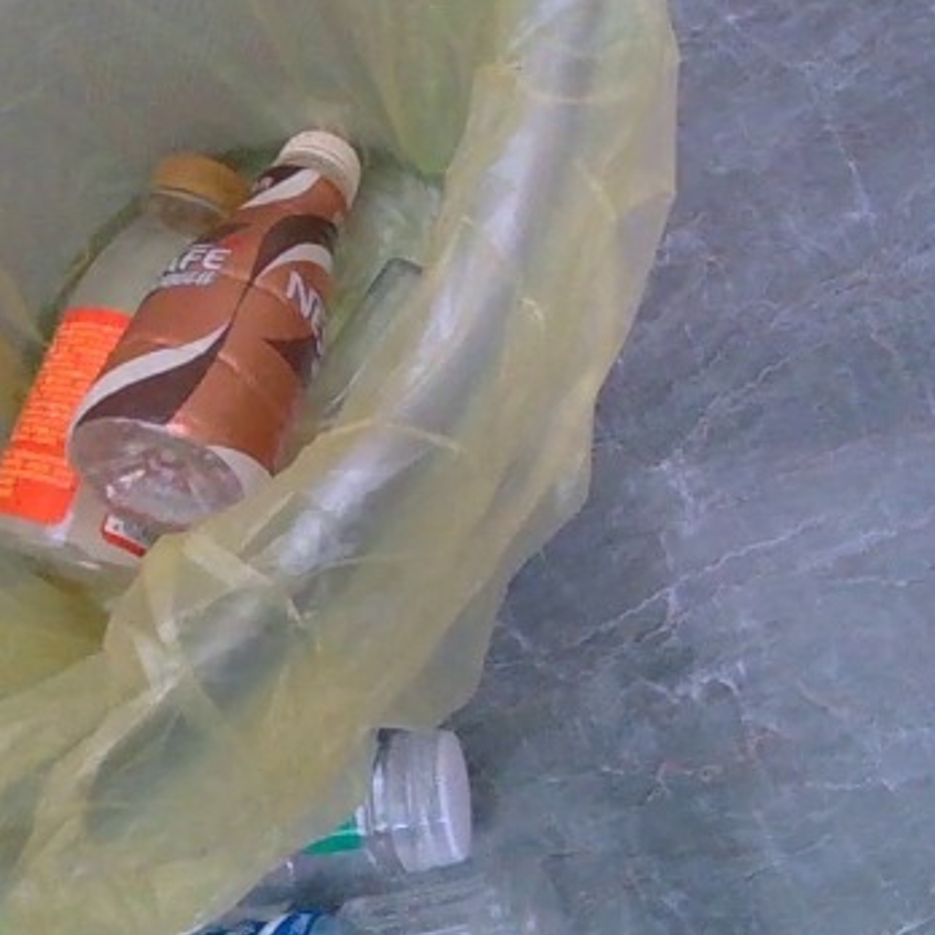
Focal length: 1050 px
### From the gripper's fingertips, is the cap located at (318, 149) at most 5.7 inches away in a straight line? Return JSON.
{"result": false}

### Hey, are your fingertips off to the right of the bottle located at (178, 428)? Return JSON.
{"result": true}

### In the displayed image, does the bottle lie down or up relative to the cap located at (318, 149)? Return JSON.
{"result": "down"}

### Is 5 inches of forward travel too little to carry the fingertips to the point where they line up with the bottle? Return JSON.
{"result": true}

